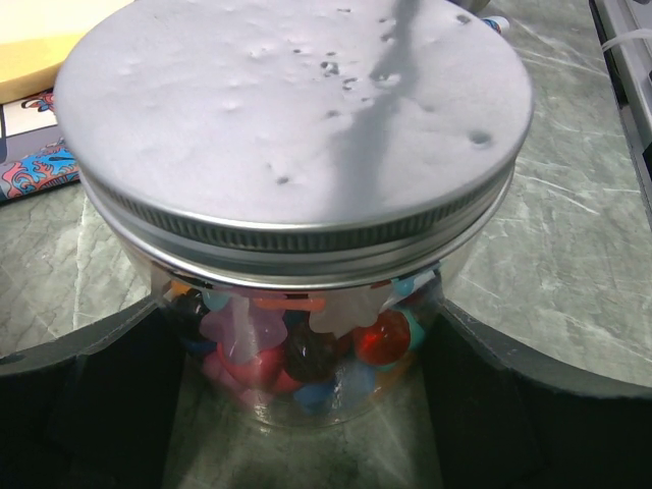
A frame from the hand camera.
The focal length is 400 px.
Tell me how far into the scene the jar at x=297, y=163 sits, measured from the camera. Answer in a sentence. In this image, the depth of the jar at x=297, y=163 is roughly 0.054 m.
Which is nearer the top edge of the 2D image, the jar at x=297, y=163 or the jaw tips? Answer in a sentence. The jar at x=297, y=163 is nearer the top of the 2D image than the jaw tips.
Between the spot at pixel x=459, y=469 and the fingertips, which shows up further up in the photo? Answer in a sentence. In the photo, the fingertips appear further up.
